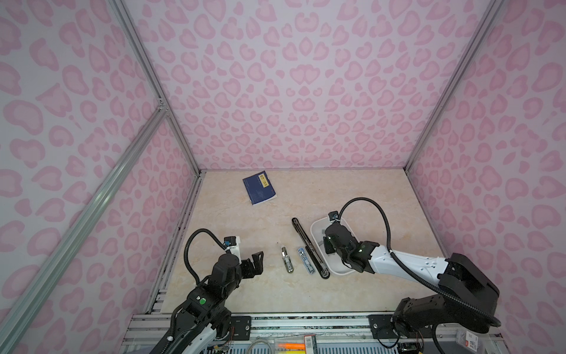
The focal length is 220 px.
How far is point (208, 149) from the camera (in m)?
1.163
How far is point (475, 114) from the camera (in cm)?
81.7
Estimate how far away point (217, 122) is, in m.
1.045
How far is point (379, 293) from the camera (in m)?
0.827
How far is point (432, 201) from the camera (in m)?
1.075
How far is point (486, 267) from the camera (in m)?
0.787
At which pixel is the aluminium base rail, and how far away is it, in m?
(495, 343), 0.722 m
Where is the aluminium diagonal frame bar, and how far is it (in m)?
(104, 192), 0.631 m
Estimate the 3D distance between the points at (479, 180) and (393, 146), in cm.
42.1
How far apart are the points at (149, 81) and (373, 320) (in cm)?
120.9
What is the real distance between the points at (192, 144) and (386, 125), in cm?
97.3
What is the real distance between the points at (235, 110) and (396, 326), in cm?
101.6
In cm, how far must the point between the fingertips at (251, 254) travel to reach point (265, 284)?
14.0
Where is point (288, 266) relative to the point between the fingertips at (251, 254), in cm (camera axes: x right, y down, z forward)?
13.7, 6.7, 6.8
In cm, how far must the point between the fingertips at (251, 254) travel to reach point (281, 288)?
17.8
